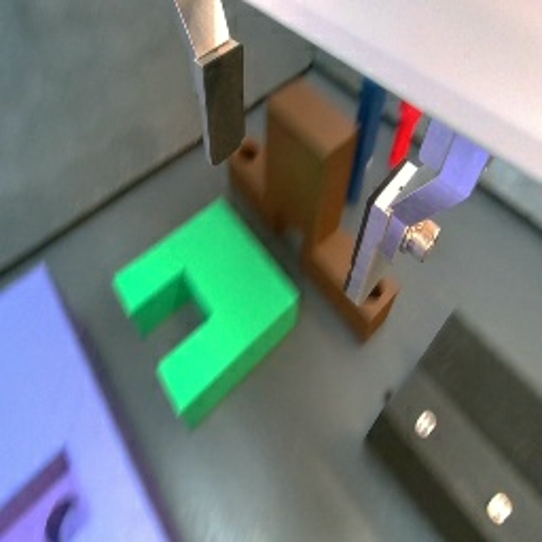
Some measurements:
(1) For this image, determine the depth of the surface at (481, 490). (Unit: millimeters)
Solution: Roughly 205mm.
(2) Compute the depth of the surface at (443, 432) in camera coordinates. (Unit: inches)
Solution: The camera is 8.7in from the surface at (443, 432).
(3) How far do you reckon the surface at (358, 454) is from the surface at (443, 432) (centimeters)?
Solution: It comes to 5.8cm.
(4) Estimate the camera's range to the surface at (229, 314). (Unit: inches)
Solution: The surface at (229, 314) sits about 9.3in away.
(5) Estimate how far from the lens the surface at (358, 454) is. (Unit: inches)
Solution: Maybe 8.7in.
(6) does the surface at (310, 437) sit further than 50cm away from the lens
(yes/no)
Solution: no
